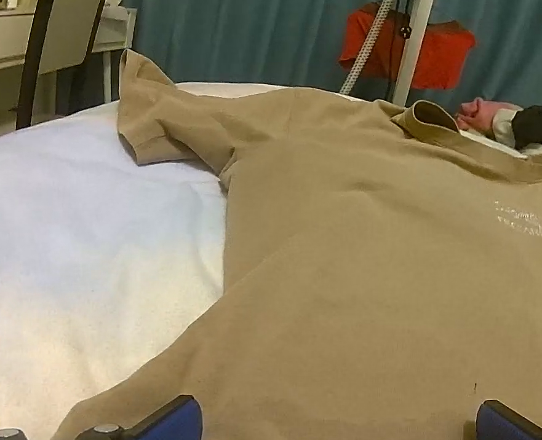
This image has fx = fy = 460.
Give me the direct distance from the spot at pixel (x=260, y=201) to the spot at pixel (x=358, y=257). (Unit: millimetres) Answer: My estimate is 76 millimetres.
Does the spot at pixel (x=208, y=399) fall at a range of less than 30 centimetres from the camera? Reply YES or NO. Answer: YES
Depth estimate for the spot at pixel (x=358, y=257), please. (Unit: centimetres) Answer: Estimated at 23.0 centimetres.
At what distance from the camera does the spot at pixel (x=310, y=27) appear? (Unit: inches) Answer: Depth: 64.1 inches.
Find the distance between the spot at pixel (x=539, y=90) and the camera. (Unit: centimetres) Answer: About 144.5 centimetres.
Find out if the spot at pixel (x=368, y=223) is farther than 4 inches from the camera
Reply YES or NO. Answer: YES
